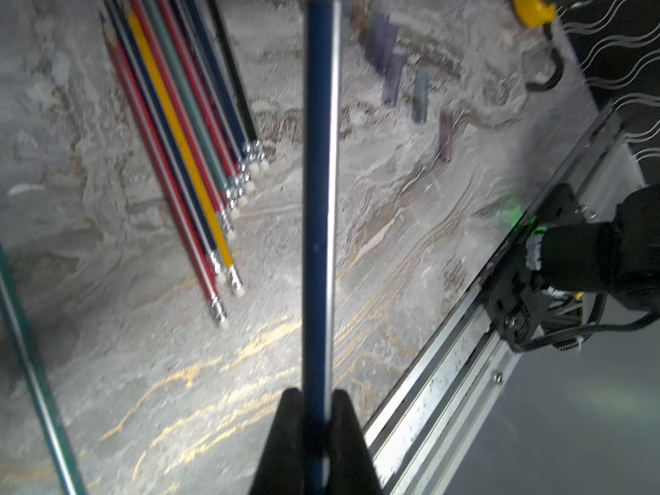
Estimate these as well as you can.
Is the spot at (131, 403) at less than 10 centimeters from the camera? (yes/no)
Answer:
no
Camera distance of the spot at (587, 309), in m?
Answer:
The depth is 0.382 meters.
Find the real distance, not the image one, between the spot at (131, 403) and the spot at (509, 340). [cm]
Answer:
Estimated: 31.0 centimeters.
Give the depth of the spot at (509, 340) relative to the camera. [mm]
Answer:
About 326 millimeters.
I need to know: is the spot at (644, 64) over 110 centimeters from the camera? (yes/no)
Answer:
no
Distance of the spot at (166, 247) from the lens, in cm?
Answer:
Around 19.1 centimeters.
